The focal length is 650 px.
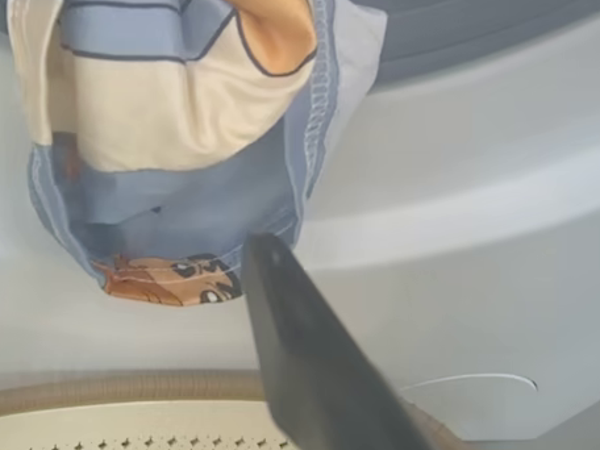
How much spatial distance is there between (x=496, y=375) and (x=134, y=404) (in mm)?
197

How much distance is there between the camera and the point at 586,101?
0.239 meters

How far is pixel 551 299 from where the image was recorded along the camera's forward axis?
0.319 metres

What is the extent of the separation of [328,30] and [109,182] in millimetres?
73

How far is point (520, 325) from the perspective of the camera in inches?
13.23

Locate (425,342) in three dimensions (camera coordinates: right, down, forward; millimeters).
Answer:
(57, 54, 332)

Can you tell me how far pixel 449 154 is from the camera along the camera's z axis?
0.245 m

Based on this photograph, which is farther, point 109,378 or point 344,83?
point 109,378

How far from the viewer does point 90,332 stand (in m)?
0.267

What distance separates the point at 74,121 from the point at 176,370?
0.594 ft

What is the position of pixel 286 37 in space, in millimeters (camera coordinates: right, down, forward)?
(-3, -46, 159)

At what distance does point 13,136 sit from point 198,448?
8.07 inches

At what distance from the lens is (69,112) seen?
0.148 meters

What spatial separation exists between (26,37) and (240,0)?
0.175ft

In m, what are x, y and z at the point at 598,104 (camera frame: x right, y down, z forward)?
(0.099, -0.042, 0.241)

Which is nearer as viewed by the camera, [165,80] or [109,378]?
[165,80]

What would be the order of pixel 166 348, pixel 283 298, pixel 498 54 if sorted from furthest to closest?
pixel 166 348
pixel 498 54
pixel 283 298

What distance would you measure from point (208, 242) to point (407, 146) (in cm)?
8.7

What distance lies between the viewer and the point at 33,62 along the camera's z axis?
0.455ft

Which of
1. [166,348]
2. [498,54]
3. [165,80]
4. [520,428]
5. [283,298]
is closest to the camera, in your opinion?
[283,298]

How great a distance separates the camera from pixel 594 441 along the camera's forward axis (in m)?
0.508

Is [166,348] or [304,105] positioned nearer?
[304,105]

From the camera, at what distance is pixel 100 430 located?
29.9 centimetres
